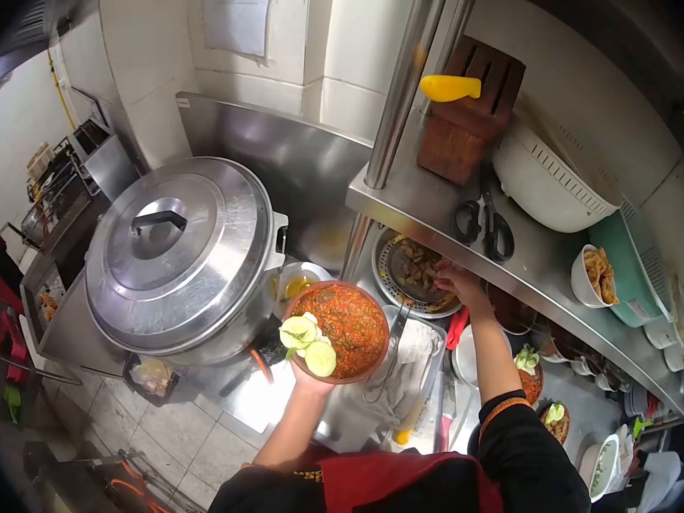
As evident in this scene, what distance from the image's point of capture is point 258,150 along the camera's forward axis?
2.216 feet

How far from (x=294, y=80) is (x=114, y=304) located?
22.81 inches

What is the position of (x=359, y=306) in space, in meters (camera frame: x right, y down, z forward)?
(0.029, 0.084, 0.439)

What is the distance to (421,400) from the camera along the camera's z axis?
49.4 cm

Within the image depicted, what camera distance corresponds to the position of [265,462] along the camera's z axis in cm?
31.5

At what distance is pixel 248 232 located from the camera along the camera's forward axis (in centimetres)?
48.0

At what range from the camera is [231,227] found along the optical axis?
1.568 feet

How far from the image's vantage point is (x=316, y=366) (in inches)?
13.45

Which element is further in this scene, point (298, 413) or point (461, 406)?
point (461, 406)

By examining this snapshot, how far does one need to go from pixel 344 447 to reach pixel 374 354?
0.803ft

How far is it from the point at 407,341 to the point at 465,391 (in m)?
0.228

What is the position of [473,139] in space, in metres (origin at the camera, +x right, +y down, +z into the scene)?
(0.151, -0.137, 0.258)

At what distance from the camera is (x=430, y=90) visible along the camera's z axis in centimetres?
13.2

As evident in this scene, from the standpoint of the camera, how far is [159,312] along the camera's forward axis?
38.2cm

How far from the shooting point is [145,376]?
2.714 ft

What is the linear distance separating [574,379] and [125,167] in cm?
157.3

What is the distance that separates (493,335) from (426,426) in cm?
26.4

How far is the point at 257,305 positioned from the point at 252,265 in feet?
0.673

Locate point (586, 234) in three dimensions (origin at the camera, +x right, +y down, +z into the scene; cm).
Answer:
(43.6, -4.1, 31.7)
